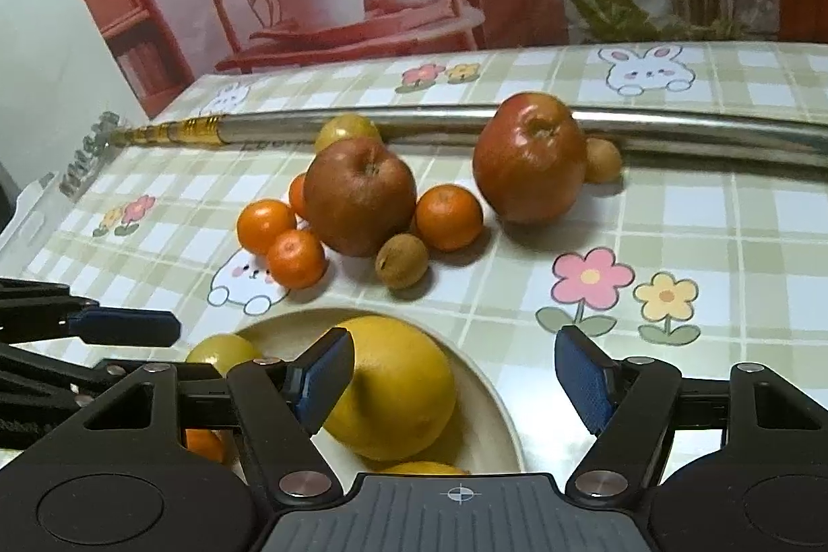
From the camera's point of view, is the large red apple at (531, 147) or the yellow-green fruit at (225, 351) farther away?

The large red apple

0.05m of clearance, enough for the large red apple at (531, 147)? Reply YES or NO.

NO

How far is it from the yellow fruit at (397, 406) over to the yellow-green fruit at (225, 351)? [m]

Roughly 0.092m

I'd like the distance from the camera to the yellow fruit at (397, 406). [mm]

Roughly 174mm

